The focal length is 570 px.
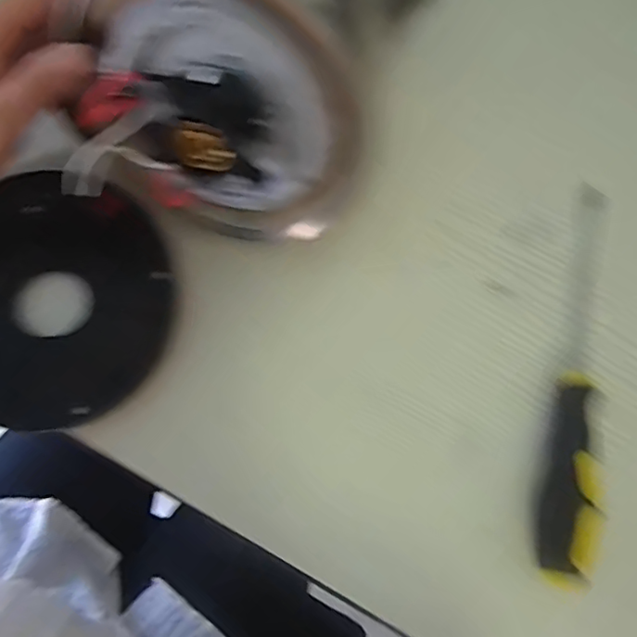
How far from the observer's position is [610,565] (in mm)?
349

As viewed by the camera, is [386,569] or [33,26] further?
[386,569]

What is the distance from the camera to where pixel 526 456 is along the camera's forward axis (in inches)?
12.31

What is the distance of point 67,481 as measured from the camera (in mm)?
514

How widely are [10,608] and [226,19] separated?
0.27m

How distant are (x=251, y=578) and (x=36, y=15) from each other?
1.529 ft

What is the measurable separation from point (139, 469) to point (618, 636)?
11.24 inches

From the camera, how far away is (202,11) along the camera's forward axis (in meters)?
0.23

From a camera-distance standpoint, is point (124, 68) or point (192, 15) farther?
point (124, 68)

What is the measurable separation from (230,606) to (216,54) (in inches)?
18.15

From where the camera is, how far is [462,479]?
1.027 ft

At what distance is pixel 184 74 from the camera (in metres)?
0.25

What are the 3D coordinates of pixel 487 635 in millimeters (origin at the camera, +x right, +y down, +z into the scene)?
(88, 166, 297)

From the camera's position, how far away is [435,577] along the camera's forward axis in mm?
305

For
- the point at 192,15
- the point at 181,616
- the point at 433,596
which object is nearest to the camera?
the point at 192,15

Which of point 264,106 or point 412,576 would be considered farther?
point 412,576

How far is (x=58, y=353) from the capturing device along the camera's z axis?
1.013ft

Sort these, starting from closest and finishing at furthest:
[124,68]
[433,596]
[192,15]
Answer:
1. [192,15]
2. [124,68]
3. [433,596]

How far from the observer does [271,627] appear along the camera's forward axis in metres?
0.52

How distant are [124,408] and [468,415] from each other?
7.47 inches

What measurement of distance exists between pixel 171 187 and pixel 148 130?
3.7 cm

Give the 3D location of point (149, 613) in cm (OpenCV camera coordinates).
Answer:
(-14.7, 25.7, 47.8)

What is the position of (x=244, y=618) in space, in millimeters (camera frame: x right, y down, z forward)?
(-68, 278, 511)
